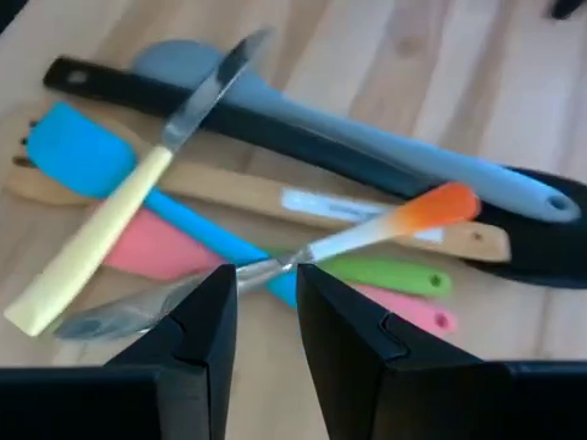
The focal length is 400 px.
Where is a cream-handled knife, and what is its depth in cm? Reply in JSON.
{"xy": [119, 216], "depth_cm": 19.5}
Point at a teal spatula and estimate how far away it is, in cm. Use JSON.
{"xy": [86, 149], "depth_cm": 20.8}
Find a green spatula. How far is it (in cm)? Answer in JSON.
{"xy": [384, 275], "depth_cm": 21.2}
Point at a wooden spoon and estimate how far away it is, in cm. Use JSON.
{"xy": [251, 194], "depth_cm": 21.7}
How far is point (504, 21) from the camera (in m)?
0.295
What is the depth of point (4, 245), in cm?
21.5
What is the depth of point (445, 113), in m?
0.263
